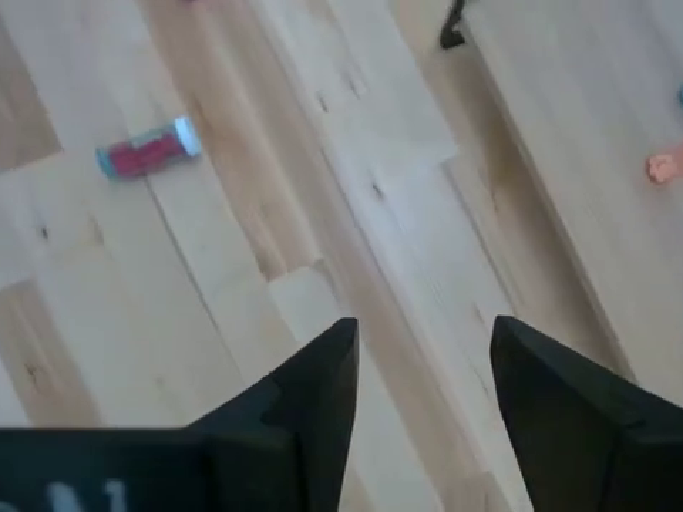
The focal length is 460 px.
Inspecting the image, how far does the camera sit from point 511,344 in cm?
8.8

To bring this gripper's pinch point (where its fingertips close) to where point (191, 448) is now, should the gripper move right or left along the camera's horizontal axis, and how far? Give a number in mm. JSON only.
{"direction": "left", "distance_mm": 32}

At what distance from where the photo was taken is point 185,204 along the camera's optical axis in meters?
0.340

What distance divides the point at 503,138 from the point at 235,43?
0.217 m

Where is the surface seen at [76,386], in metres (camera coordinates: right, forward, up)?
(-0.177, 0.323, -0.087)

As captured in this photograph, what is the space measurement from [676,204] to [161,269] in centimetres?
36.8

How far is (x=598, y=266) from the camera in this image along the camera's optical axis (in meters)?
0.301

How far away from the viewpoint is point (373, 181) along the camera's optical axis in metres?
0.347

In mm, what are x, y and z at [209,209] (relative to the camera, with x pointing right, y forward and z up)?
(-93, 340, 33)

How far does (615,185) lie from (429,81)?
15.9 centimetres

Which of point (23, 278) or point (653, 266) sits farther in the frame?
point (23, 278)

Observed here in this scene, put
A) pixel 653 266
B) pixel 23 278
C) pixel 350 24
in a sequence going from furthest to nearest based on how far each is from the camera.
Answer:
pixel 350 24 → pixel 23 278 → pixel 653 266

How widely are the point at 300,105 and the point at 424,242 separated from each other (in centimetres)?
13.9

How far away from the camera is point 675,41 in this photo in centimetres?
32.1

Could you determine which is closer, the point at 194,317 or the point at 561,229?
the point at 561,229

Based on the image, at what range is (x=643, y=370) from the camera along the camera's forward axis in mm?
295

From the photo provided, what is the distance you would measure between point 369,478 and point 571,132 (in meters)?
0.282

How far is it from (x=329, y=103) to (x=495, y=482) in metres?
0.308

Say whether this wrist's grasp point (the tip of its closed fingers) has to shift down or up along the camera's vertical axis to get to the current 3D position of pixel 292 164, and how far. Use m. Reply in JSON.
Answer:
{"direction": "up", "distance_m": 0.087}

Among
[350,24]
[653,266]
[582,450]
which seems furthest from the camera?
[350,24]

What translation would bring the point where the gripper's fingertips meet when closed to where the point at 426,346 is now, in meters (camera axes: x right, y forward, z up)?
(0.042, 0.228, -0.047)

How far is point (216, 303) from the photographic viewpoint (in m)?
0.333

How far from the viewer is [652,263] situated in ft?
0.992

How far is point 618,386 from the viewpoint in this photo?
0.066 m

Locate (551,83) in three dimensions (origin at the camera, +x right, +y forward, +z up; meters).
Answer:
(0.148, 0.314, 0.122)

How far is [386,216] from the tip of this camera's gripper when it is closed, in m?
0.242
